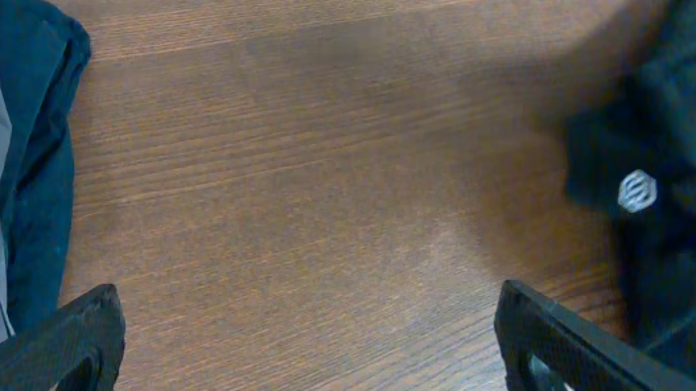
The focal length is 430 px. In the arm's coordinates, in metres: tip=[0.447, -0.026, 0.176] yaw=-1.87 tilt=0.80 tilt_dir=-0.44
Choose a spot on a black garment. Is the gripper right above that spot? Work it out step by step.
Black garment: pixel (40, 40)
Going straight down, the gripper lands at: (266, 303)
Error right in the picture ≈ -0.144 m
Error up in the picture ≈ 0.145 m
Picture right, in the arm's axes = (cos(yaw), sin(yaw)) = (cos(-1.87), sin(-1.87)) = (-0.295, -0.956)
Picture up, in the arm's axes = (-sin(yaw), cos(yaw)) = (0.956, -0.295)
Move = error right × picture right + error up × picture up = -0.144 × (-0.295, -0.956) + 0.145 × (0.956, -0.295) = (0.181, 0.095) m
Target = tip + move = (0.447, -0.026) + (0.181, 0.095) = (0.628, 0.069) m
Length of the move = √(0.181² + 0.095²) = 0.204 m
Lined up (within 0.02 m)? 0.204 ≥ 0.02, so no
